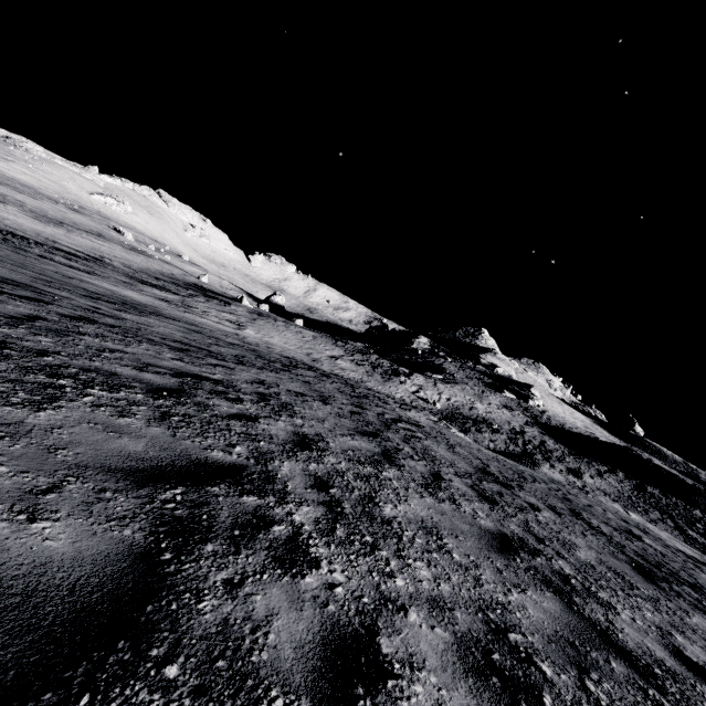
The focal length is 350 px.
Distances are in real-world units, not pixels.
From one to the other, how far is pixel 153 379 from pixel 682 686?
6.82 meters

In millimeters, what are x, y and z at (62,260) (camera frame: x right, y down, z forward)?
(-15103, -4801, 18439)

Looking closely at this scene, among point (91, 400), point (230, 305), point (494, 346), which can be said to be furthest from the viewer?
point (494, 346)

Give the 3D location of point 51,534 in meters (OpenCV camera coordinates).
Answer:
(-1.54, 0.93, 1.81)

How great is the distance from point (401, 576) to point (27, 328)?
6.16 m

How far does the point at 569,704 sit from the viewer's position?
211 centimetres

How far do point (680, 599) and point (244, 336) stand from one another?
21.0 meters

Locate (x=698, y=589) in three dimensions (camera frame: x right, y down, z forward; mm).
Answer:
(7016, 4804, 7138)

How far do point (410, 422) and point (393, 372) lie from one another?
19.1 metres

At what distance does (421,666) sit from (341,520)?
60.1 inches

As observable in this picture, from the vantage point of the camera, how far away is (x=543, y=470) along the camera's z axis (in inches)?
787

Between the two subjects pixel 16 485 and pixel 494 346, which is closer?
pixel 16 485

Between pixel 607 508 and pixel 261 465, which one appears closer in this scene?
pixel 261 465

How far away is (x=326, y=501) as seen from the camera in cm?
368

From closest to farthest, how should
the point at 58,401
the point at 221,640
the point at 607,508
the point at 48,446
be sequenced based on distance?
the point at 221,640
the point at 48,446
the point at 58,401
the point at 607,508

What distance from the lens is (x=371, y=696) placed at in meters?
1.61

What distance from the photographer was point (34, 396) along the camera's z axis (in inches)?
128

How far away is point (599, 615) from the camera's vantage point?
378 cm

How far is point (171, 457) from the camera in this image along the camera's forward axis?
10.4 feet

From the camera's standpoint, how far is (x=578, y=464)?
25673 mm

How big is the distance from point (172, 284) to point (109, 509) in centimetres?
3323

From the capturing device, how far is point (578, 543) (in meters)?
6.72

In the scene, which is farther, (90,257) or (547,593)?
(90,257)
